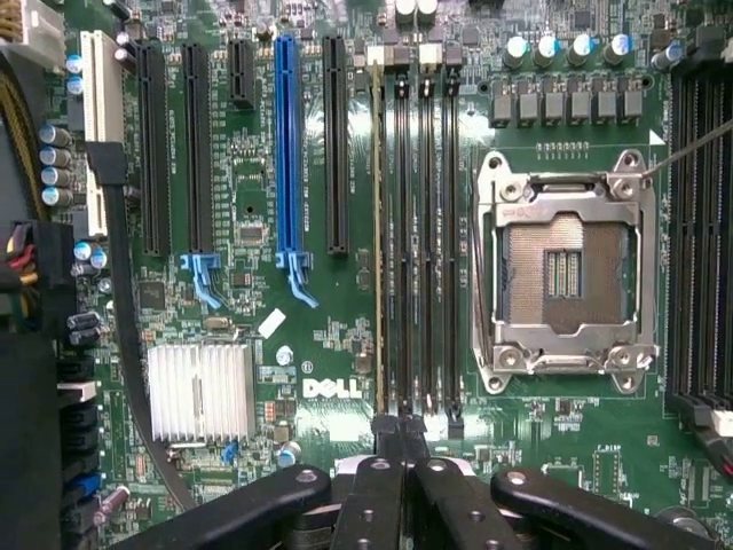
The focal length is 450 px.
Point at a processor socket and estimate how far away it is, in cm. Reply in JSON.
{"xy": [567, 269], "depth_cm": 18.9}
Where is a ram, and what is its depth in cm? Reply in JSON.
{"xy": [378, 229], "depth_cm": 19.3}
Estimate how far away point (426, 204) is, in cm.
19.3
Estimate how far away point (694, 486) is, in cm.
19.3
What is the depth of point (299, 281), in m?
0.19
